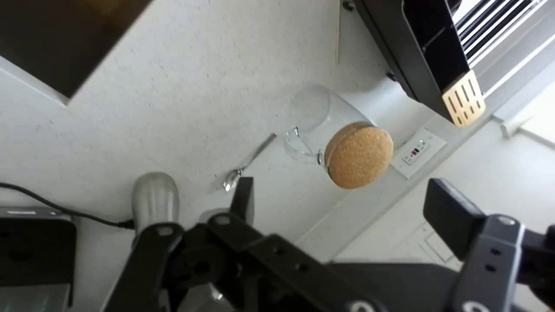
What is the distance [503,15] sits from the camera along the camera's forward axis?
0.642m

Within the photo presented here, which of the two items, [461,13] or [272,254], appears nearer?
[272,254]

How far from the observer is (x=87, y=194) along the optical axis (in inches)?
23.81

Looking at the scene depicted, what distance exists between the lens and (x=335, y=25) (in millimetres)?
593

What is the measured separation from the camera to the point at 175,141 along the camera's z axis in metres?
0.609

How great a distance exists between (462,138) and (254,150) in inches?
19.22

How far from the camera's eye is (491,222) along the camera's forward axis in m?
0.117

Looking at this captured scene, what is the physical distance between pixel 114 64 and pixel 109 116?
9.0 centimetres

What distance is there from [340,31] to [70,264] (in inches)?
27.50

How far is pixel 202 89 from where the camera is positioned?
572 mm

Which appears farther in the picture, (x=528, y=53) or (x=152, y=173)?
(x=528, y=53)

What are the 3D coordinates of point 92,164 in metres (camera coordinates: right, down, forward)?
(-0.340, 0.014, 0.577)

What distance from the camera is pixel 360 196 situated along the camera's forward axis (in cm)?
83.0

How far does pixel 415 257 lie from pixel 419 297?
67.7 cm

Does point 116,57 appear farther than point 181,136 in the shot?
No

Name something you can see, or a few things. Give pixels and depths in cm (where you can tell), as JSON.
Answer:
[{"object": "spoon", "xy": [251, 160], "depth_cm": 69.2}, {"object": "cork-lidded glass jar", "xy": [360, 156]}, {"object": "cup", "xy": [155, 197], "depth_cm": 59.0}]

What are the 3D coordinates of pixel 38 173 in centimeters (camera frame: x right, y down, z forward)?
(-41.9, 2.9, 55.4)

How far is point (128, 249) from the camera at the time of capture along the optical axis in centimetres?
70.3
